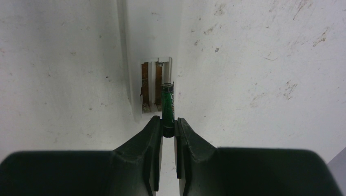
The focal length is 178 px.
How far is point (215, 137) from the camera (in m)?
0.242
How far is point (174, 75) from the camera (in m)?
0.135
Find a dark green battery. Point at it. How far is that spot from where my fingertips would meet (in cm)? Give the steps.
Where the fingertips would meet: at (168, 119), depth: about 14.9 cm
Dark green battery: at (167, 101), depth: about 12.9 cm
Forward = object depth - fingertip depth = 12.9 - 14.9 = -2.0 cm
Right of the fingertips: about 0.0 cm
Down from the fingertips: about -1.5 cm
Distance = sqrt(forward^2 + right^2 + down^2) = sqrt((-2.0)^2 + 0.0^2 + (-1.5)^2) = 2.5 cm
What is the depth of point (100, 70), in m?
0.136
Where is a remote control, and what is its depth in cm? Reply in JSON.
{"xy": [151, 36], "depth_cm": 11.1}
